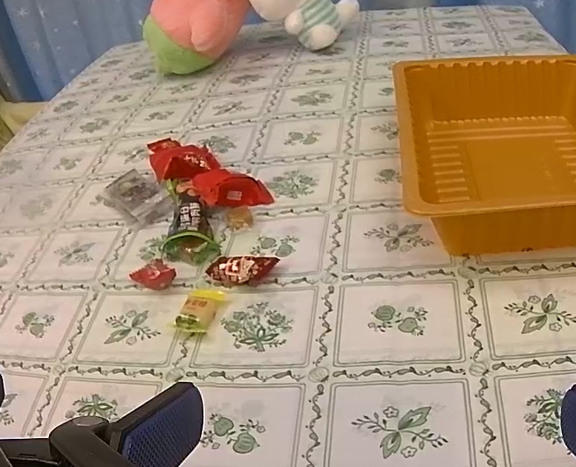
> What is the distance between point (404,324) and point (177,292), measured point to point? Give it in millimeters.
About 179 mm
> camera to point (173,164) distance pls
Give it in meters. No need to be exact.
About 0.54 m
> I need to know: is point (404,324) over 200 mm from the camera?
Yes
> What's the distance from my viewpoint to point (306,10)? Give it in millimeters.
About 752 mm
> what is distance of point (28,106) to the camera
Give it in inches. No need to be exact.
About 55 in
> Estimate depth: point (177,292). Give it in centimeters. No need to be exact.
About 43 cm
